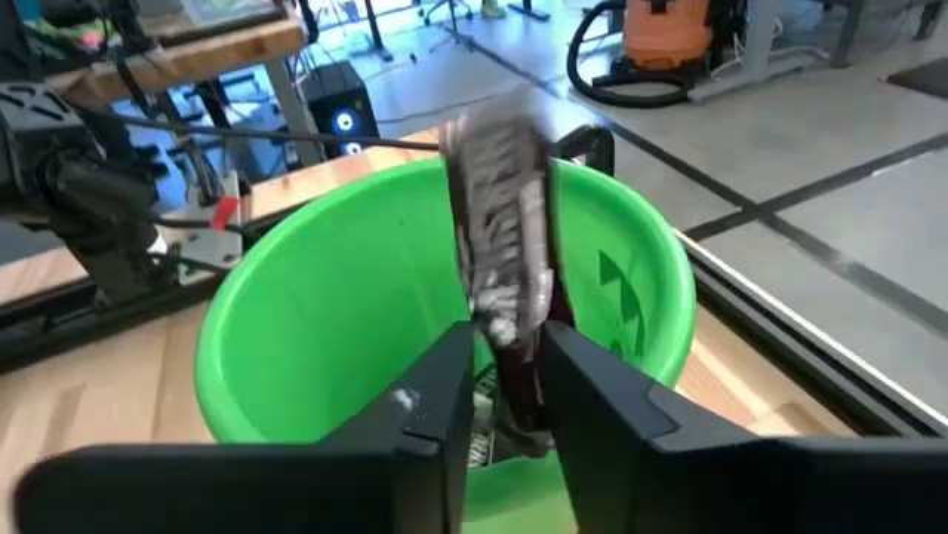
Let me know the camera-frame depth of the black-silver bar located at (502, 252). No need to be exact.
10 cm

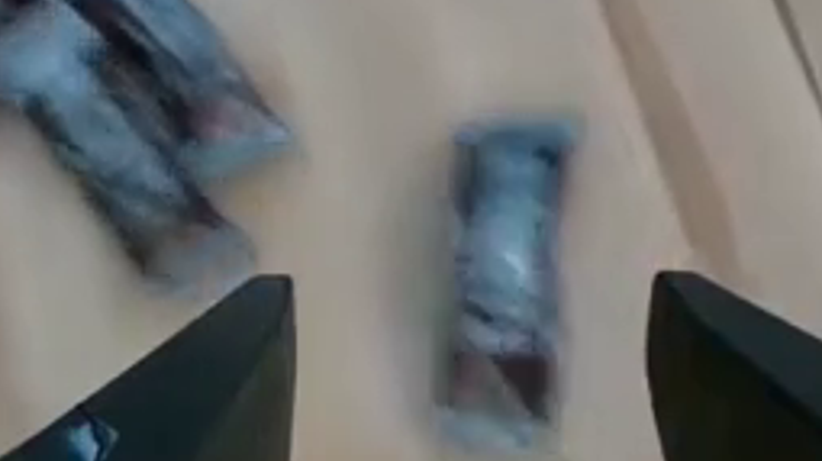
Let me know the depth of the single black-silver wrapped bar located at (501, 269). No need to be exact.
25 cm

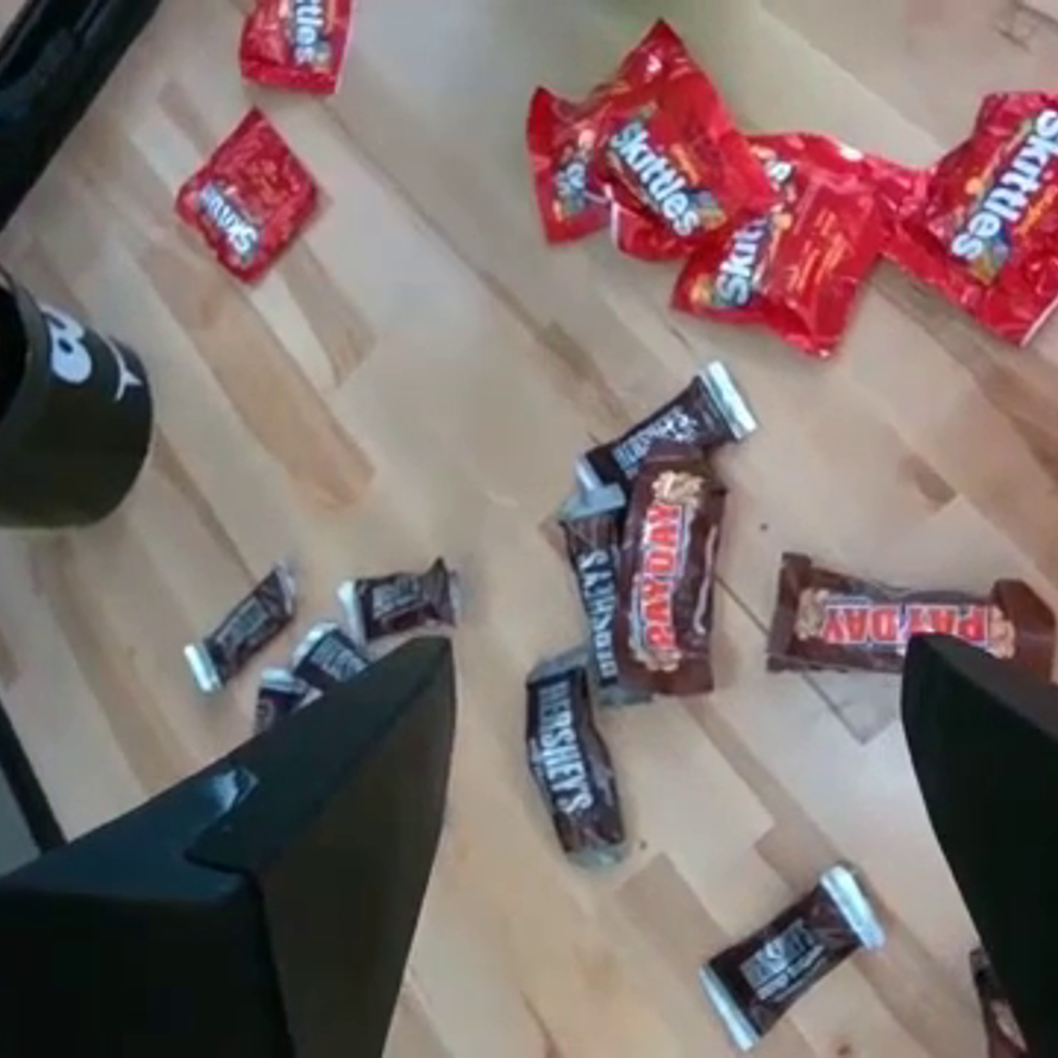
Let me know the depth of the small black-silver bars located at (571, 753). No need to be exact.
37 cm

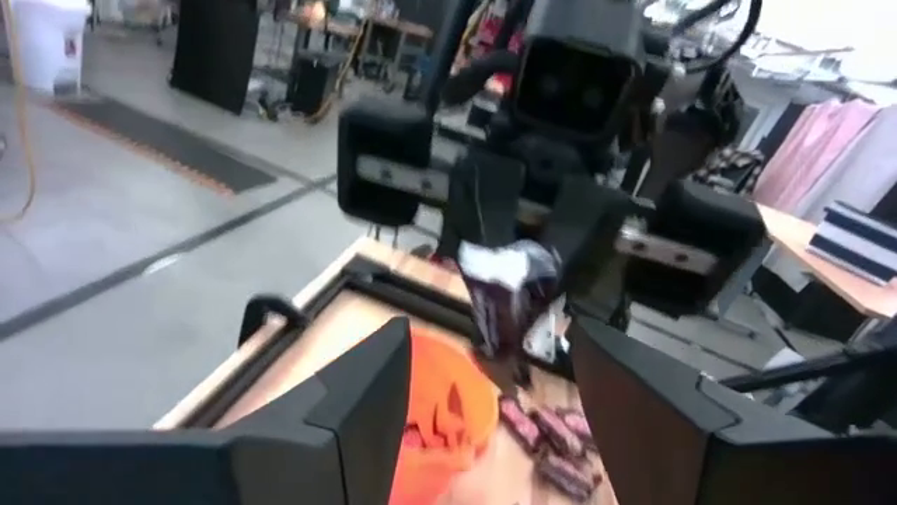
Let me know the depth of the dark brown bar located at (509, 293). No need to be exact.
14 cm

